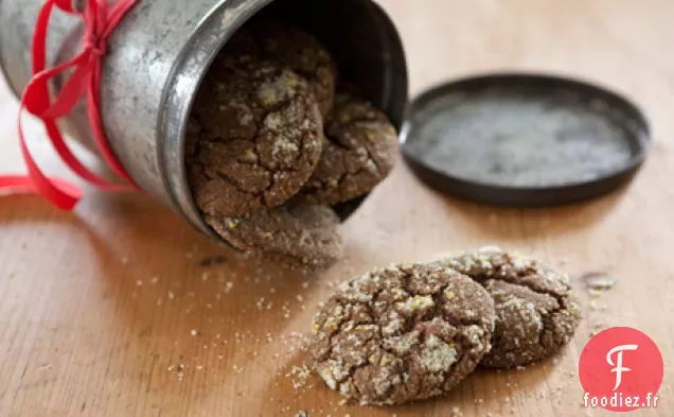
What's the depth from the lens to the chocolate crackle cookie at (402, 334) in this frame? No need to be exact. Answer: Roughly 461 mm.
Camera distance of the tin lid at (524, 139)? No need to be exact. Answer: Estimated at 624 mm.
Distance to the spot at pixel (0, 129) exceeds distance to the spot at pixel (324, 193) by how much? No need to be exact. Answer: I'd say 127 mm.
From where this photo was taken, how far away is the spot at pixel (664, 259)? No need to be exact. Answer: The depth is 535 mm.
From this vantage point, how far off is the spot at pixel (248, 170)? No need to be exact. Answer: Depth: 508 mm.
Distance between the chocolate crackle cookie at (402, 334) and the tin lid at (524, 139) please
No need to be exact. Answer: My estimate is 193 mm.
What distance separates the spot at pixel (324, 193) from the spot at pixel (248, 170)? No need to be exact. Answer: I'd say 44 mm.
